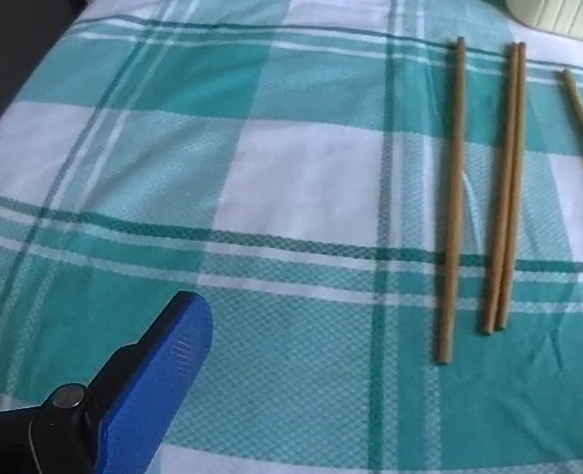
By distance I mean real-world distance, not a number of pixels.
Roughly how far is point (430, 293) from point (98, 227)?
0.526 feet

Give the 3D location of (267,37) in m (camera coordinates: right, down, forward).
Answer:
(-0.021, -0.135, 0.299)

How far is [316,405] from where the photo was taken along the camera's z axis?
6.76 inches

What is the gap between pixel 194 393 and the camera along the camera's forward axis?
17.6cm

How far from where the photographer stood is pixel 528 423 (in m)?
0.159

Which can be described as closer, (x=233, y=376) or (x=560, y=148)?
(x=233, y=376)

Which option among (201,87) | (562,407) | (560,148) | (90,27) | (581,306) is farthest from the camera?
(90,27)

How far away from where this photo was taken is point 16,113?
267mm

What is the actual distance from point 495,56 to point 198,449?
11.90 inches

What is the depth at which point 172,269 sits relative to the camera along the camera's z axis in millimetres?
206

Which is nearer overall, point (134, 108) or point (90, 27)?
point (134, 108)

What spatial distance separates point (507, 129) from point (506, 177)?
0.038 m

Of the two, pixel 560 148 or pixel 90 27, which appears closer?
pixel 560 148

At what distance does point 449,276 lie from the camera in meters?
0.196

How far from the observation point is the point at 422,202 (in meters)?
0.222

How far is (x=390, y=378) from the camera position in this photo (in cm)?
17.6

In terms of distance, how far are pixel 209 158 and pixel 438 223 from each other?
122 millimetres

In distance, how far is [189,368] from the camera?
11.0 centimetres

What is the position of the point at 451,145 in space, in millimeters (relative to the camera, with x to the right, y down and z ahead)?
(87, -50, 241)

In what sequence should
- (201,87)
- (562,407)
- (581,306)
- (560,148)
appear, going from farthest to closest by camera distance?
(201,87), (560,148), (581,306), (562,407)

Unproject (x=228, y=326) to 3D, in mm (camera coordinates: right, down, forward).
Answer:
(-27, 37, 192)

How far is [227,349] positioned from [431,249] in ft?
0.333

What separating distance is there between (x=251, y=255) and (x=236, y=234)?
0.54 inches
